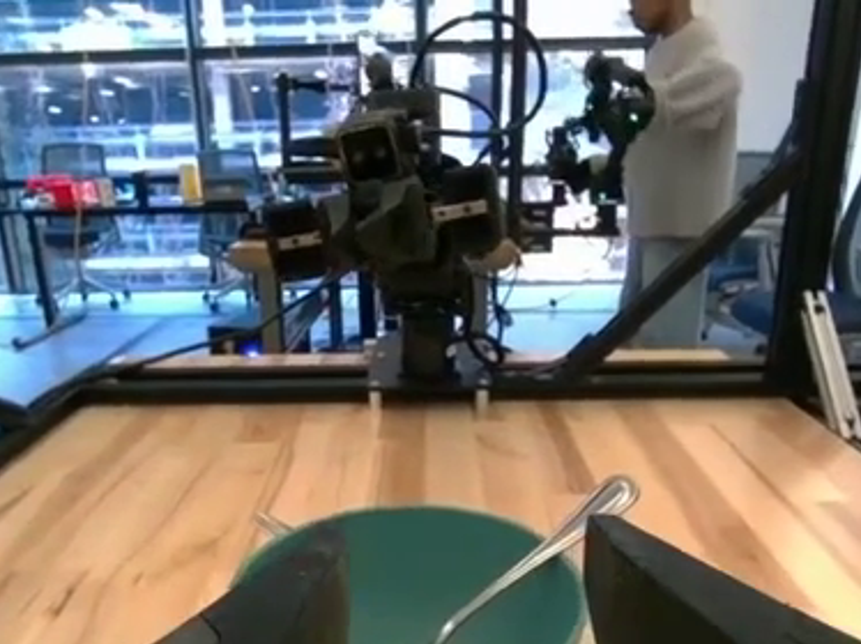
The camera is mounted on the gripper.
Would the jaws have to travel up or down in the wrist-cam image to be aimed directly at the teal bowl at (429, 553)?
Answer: down
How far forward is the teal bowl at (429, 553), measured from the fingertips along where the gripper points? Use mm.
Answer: 234
